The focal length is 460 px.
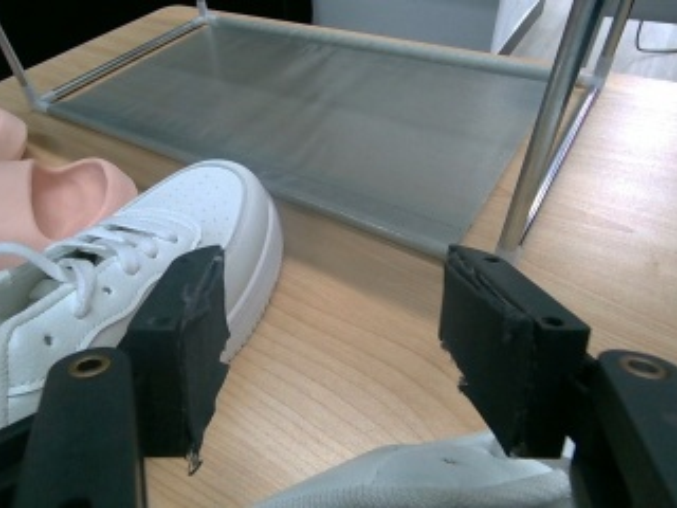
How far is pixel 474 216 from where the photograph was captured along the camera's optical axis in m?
0.307

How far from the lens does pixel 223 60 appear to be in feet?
1.646

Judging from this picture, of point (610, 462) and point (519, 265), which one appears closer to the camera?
point (610, 462)

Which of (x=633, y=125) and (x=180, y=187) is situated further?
(x=633, y=125)

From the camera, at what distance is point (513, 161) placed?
1.140 feet

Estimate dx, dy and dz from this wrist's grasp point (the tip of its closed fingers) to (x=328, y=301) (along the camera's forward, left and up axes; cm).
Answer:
(15.3, 0.4, -1.9)

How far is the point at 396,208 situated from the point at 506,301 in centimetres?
23.6

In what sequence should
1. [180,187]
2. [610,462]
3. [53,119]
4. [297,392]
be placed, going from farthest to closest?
[53,119], [180,187], [297,392], [610,462]

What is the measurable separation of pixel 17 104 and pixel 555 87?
51.7 centimetres

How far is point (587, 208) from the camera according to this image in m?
0.313

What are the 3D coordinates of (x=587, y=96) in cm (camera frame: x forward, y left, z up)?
(39.9, -20.4, 13.1)

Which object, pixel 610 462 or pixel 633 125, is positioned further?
pixel 633 125

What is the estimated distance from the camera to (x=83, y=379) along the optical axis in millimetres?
61

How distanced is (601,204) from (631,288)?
72 millimetres

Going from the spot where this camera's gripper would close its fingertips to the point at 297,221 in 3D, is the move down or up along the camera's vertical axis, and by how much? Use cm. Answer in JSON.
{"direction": "up", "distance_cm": 3.1}

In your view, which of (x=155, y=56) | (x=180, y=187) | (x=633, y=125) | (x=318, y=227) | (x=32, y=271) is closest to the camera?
(x=32, y=271)

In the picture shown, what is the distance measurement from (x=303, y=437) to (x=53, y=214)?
0.748ft

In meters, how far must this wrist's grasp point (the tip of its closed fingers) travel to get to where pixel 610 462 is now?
0.063

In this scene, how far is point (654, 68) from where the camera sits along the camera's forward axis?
1.751 m

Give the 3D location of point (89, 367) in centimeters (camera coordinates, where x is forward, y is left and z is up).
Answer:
(6.4, 3.7, -1.7)

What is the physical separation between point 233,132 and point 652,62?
1.946m

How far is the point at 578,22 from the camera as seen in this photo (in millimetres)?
171

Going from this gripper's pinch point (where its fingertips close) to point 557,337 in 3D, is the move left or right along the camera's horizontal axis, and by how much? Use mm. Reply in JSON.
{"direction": "right", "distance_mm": 35}

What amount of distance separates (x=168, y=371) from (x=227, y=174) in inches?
8.01

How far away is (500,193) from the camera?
32.4 centimetres

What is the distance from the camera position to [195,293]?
0.081 metres

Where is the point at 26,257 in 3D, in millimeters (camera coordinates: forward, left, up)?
(163, 119, -1)
